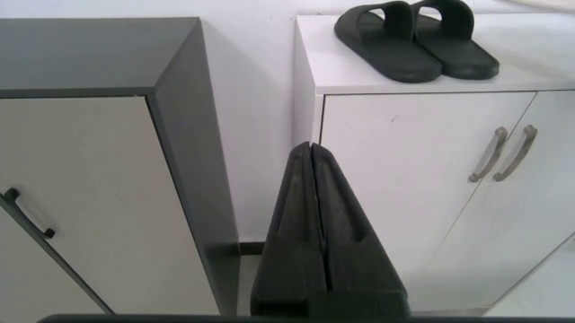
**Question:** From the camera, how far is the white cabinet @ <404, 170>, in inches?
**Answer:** 17.4 in

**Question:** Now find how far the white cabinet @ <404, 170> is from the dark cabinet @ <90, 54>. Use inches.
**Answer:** 18.9 in

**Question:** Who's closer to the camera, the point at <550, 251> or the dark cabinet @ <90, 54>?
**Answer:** The dark cabinet @ <90, 54>

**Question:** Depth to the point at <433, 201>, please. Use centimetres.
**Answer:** 49.3 cm

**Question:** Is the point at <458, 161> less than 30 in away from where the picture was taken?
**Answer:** Yes

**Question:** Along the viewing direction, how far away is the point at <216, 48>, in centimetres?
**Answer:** 59.5 cm

